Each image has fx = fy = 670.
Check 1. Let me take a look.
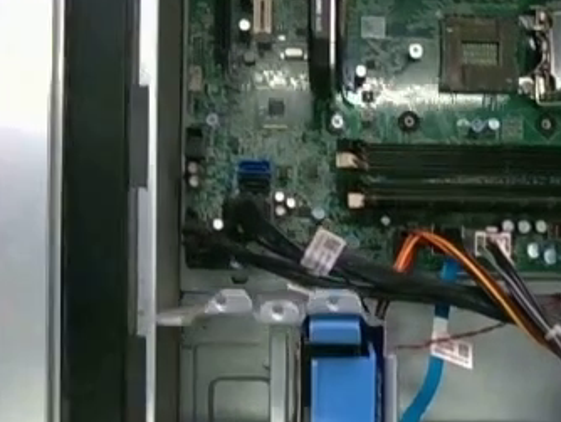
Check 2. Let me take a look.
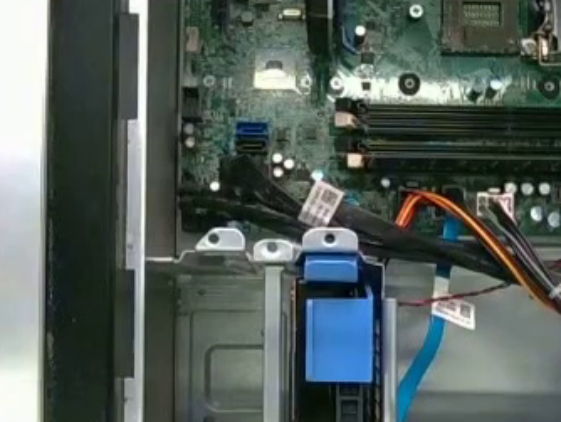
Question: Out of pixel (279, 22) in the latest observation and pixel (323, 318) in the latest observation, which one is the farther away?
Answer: Pixel (279, 22) in the latest observation sits farther back.

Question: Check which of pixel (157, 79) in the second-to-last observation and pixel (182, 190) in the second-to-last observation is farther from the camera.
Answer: The farther one is pixel (182, 190) in the second-to-last observation.

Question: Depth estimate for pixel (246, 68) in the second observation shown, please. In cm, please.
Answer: The depth is 36.2cm.

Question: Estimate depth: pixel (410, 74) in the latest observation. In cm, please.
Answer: Somewhere near 35.6cm.

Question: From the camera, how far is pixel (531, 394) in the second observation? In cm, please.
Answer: Approximately 34.9cm.

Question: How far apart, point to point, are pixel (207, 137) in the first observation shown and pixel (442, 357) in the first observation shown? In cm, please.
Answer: The distance is about 16.7cm.

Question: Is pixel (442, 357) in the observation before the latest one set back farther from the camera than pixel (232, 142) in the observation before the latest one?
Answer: no

